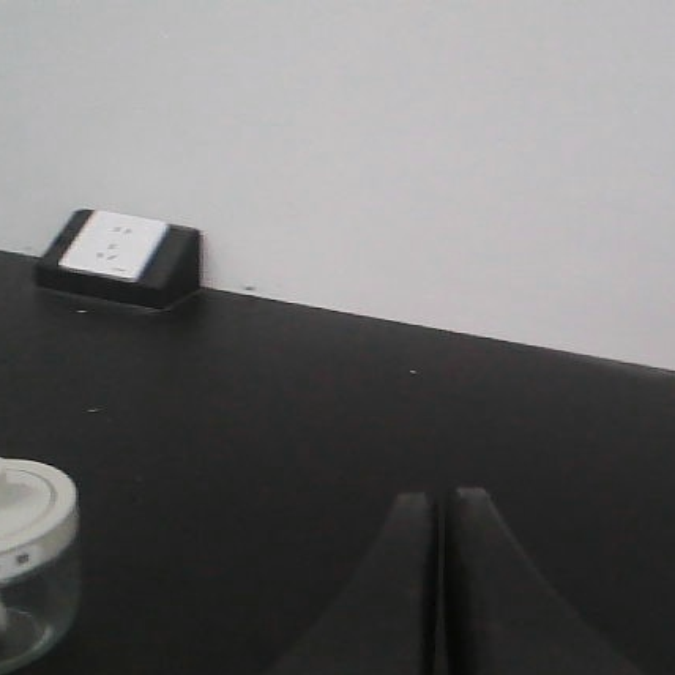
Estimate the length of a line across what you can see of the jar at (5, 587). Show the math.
Actual size ≈ 10.4 cm
Edge pixels: (5, 459), (5, 672)
Apparent size = 672 - 459 = 213 px
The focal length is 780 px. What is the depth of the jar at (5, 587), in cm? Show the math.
Distance = focal length * actual size / apparent size = 780 * 10.4 / 213 = 38.1 cm
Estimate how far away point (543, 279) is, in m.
0.842
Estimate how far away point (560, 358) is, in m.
0.844
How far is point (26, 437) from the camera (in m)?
0.587
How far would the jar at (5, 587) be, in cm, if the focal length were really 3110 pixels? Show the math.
Distance = focal length * actual size / apparent size = 3110 * 10.4 / 213 = 151.8 cm
